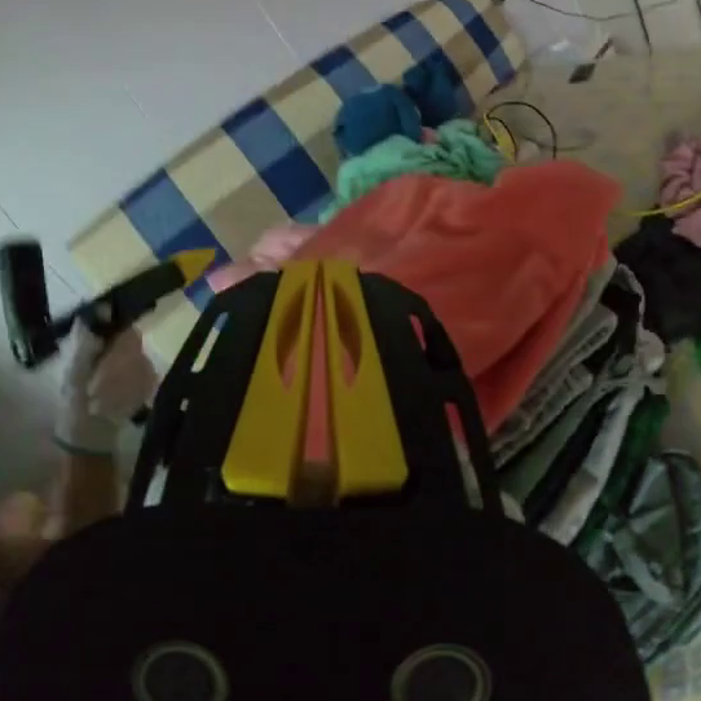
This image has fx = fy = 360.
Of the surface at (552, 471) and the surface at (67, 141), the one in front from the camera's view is the surface at (552, 471).
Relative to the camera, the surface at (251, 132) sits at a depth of 87.6 cm.
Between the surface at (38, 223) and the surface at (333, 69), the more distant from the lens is the surface at (333, 69).
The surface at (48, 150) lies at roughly 67.6 cm from the camera.
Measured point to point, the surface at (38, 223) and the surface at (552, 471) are 120.4 cm apart.
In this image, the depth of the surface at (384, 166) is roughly 85.8 cm.
